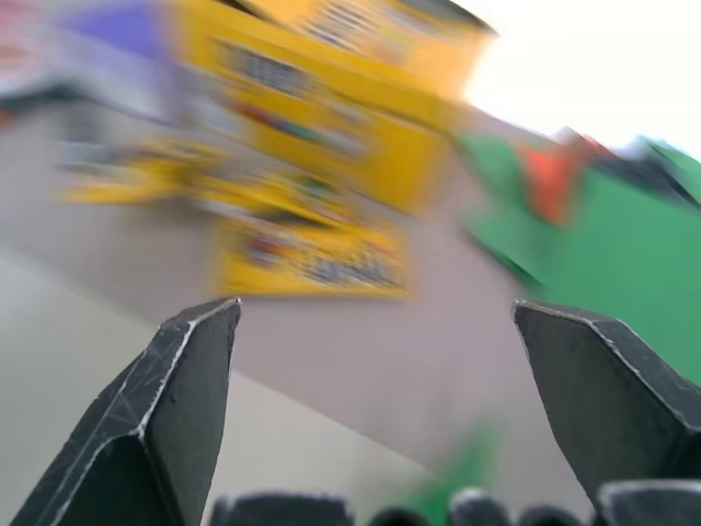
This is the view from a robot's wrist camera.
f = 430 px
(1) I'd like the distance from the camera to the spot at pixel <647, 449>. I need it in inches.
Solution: 2.4 inches
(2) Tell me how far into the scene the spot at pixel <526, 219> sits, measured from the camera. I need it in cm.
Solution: 36.9 centimeters
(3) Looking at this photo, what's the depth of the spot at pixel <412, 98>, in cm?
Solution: 28.8 centimeters
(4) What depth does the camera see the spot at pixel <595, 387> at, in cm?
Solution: 7.3 centimeters
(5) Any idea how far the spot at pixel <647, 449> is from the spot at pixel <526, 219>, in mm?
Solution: 331 millimeters
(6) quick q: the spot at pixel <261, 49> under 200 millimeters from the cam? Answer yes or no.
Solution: no
